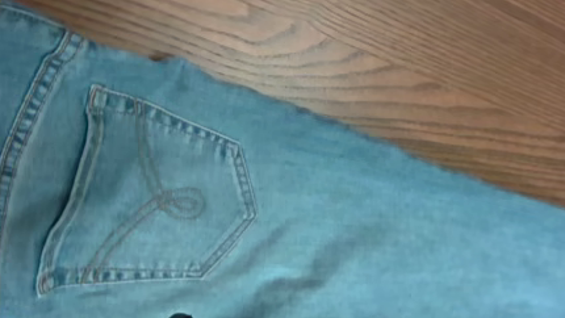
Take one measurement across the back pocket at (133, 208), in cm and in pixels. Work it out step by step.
Real span ≈ 12.4 cm
Edge pixels: (71, 190), (236, 240)
Span in pixels = √((236 - 71)² + (240 - 190)²) = 172 px
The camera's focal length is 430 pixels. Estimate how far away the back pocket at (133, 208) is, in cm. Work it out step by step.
Distance = focal length · real span / span in pixels = 430 · 12.4 / 172 = 31.0 cm
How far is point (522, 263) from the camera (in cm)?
46.6
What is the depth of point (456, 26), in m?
0.381
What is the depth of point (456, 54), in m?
0.387
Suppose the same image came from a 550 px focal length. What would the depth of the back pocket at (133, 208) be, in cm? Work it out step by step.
Distance = focal length · real span / span in pixels = 550 · 12.4 / 172 = 39.7 cm
